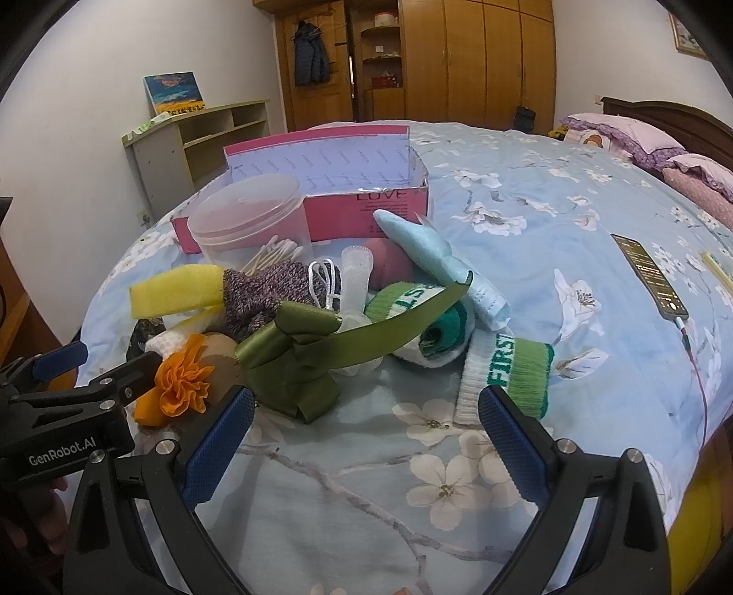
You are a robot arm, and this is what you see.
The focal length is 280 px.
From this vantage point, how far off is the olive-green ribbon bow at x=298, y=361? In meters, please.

0.132 metres

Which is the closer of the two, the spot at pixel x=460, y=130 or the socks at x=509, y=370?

The socks at x=509, y=370

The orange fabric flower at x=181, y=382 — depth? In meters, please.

0.116 metres

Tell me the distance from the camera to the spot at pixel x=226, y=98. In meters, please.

1.641 metres

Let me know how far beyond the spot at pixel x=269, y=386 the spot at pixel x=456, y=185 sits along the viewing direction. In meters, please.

0.213 metres

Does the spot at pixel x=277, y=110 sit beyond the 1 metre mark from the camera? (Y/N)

Y

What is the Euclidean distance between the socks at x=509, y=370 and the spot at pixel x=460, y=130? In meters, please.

1.181 metres

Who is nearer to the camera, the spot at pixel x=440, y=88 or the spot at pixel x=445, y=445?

The spot at pixel x=445, y=445

